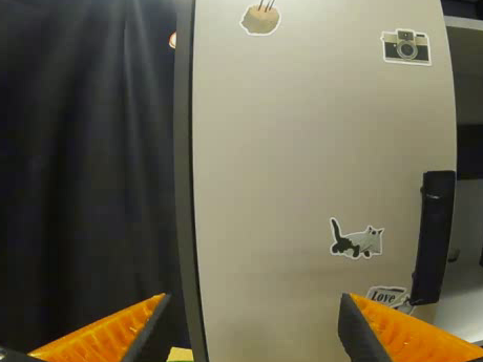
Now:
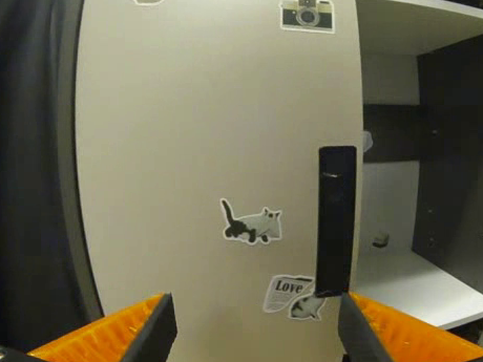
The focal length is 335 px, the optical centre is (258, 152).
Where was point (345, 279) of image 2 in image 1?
[437, 290]
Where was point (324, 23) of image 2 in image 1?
[422, 56]
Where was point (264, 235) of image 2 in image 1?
[366, 251]
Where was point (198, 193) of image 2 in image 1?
[309, 212]
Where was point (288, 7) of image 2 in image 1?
[389, 40]
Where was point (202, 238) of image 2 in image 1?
[308, 253]
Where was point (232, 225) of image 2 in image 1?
[339, 241]
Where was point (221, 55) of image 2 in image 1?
[331, 84]
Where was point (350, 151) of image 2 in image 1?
[450, 175]
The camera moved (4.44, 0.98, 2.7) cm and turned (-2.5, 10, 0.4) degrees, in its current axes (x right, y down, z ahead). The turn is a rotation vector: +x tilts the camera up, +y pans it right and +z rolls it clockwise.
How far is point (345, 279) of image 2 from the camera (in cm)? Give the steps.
In image 1: (437, 290)
Lens distortion: too large to triangulate
Estimated depth: about 25.5 cm
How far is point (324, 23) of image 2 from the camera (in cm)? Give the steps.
In image 1: (422, 56)
Lens distortion: too large to triangulate
Estimated depth: about 26.6 cm
